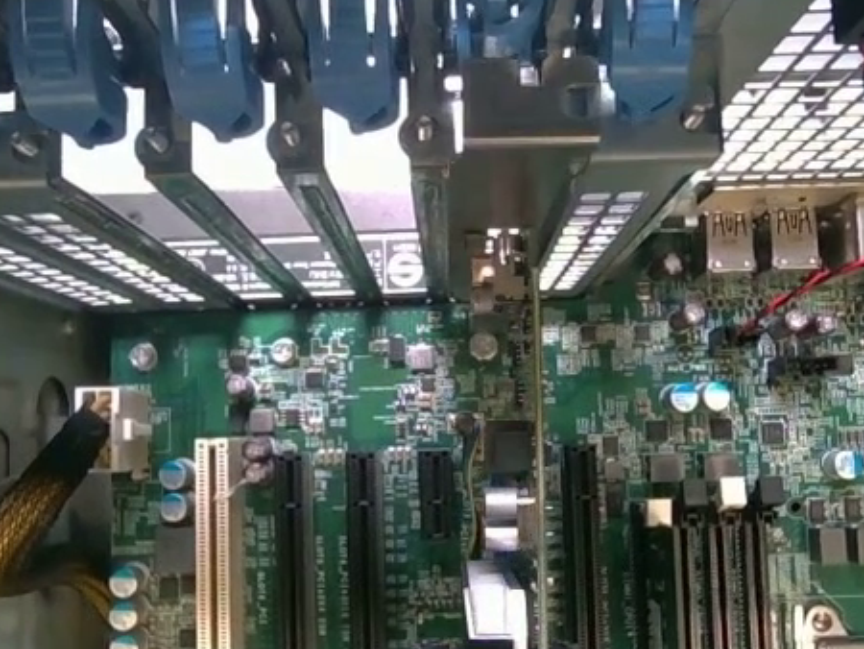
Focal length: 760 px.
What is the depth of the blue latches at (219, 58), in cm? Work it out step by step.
True span ≈ 1.1 cm
Opposite edges: (166, 70), (250, 52)
Span in the image = √((250 - 166)² + (70 - 52)²) = 86 px
Depth = focal length · true span / span in the image = 760 · 1.1 / 86 = 9.7 cm
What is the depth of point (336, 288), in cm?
21.2
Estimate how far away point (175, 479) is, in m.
0.21
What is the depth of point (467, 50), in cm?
11.0
